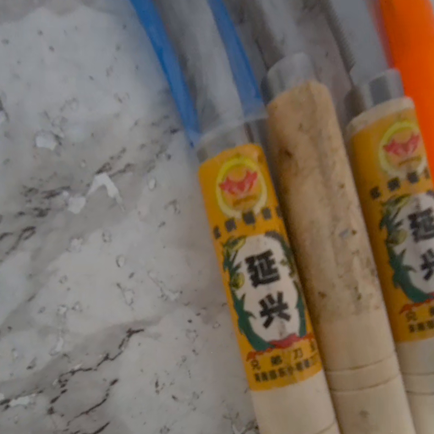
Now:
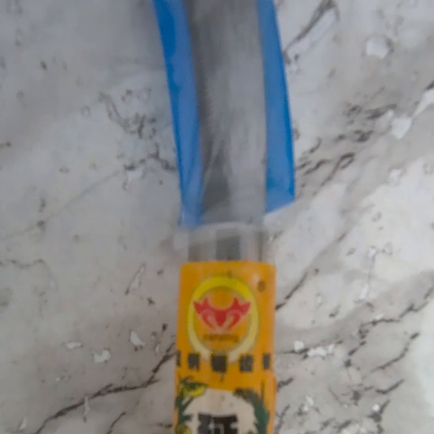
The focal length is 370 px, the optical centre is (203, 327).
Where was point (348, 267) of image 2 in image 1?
[41, 324]
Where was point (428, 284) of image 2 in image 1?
[121, 335]
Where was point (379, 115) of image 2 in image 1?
[55, 195]
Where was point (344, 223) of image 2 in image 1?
[32, 285]
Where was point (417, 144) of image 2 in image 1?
[94, 218]
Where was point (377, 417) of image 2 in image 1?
out of view
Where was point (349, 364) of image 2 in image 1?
[52, 411]
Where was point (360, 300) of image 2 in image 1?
[56, 352]
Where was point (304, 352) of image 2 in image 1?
[5, 403]
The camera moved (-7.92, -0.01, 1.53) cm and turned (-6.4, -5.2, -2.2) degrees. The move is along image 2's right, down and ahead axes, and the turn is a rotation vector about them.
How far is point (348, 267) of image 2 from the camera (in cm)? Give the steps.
Same point in image 1: (41, 324)
Lens distortion: small
Corrected for the turn = (41, 324) rotated by (6.4, 5.2, 2.2) degrees = (80, 278)
Disparity in x = 80 − 348 = -268 px
Pixels from centre = 80 − 203 = -123 px
Depth = (focal length × move right − pixels from centre × move ahead) ÷ disparity = (370 × (-7.92) − (-123) × 1.53) ÷ (-268) = (-2930.4 − (-188.19)) ÷ (-268) = -2742.21 ÷ (-268) = 10.2 cm
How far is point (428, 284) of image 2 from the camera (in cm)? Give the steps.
Same point in image 1: (121, 335)
Lens distortion: small
Corrected for the turn = (121, 335) rotated by (6.4, 5.2, 2.2) degrees = (156, 291)
Disparity in x = 156 − 428 = -272 px
Pixels from centre = 156 − 203 = -47 px
Depth = (focal length × move right − pixels from centre × move ahead) ÷ disparity = (370 × (-7.92) − (-47) × 1.53) ÷ (-272) = (-2930.4 − (-71.91)) ÷ (-272) = -2858.49 ÷ (-272) = 10.5 cm
